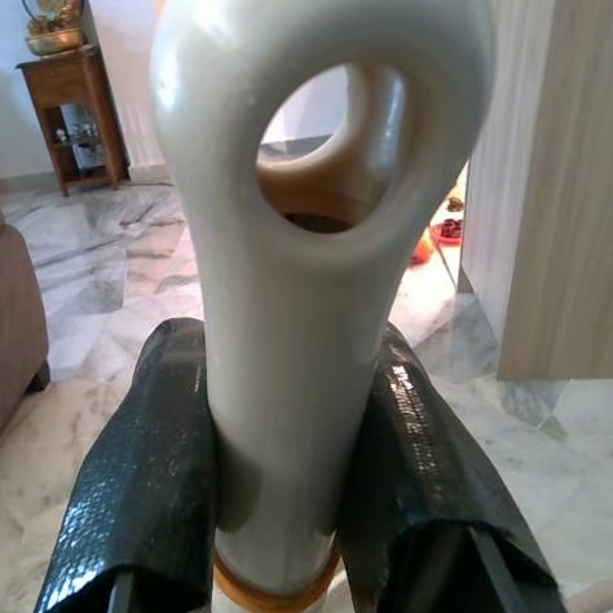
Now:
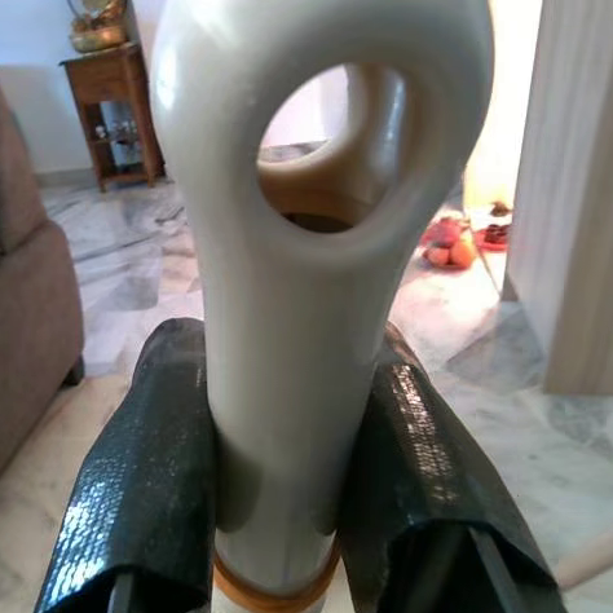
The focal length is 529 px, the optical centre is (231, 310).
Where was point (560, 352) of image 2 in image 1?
[511, 339]
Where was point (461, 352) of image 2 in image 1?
[420, 344]
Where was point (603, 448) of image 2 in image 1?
[553, 430]
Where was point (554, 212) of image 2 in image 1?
[501, 205]
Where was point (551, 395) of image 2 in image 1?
[505, 381]
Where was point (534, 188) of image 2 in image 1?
[483, 182]
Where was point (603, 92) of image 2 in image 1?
[539, 90]
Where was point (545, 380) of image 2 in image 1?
[498, 368]
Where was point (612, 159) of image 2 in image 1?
[550, 154]
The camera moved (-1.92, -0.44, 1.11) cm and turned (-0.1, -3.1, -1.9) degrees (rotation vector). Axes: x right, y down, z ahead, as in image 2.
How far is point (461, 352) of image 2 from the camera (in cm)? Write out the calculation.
In image 1: (420, 344)
Lens distortion: small
Corrected for the turn = (420, 344) rotated by (0.1, 3.1, 1.9) degrees = (452, 351)
Parallax in x = 452 − 461 = -9 px, too small to triangulate
Estimated depth ≈ 131.3 cm
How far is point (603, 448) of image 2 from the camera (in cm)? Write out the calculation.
In image 1: (553, 430)
Lens distortion: small
Corrected for the turn = (553, 430) rotated by (0.1, 3.1, 1.9) degrees = (589, 445)
Parallax in x = 589 − 603 = -14 px
Pixels from centre = 589 − 231 = 358 px
Depth = (focal length × move right − pixels from centre × move ahead) ÷ parallax = (529 × (-1.92) − 358 × 1.11) ÷ (-14) = (-1015.68 − 397.38) ÷ (-14) = -1413.06 ÷ (-14) = 100.9 cm
